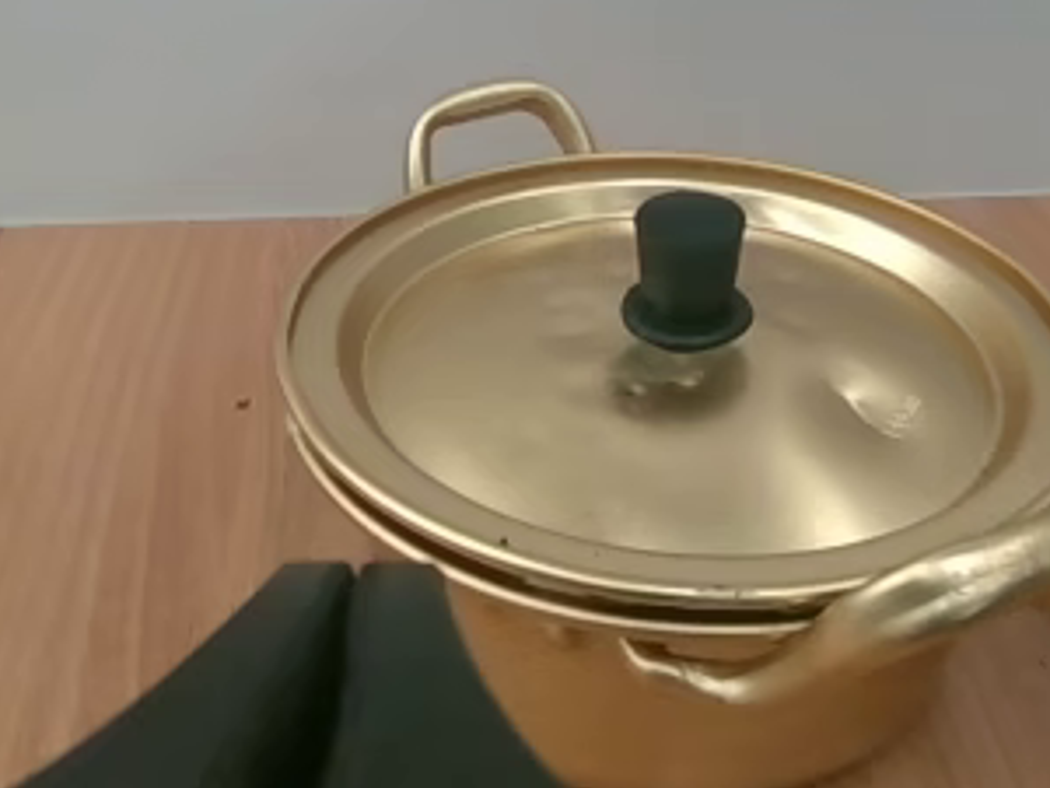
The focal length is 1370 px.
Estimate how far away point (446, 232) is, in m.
0.328
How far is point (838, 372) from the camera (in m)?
0.274
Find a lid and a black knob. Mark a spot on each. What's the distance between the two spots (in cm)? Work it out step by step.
Lid: pixel (771, 386), depth ≈ 26.9 cm
Black knob: pixel (684, 302), depth ≈ 27.7 cm
Offset across the image ≈ 2.3 cm
Depth offset = 27.7 - 26.9 = 0.8 cm
Total distance = √(offset across the image² + depth offset²) = √(2.3² + 0.8²) = 2.4 cm
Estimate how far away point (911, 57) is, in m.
0.481
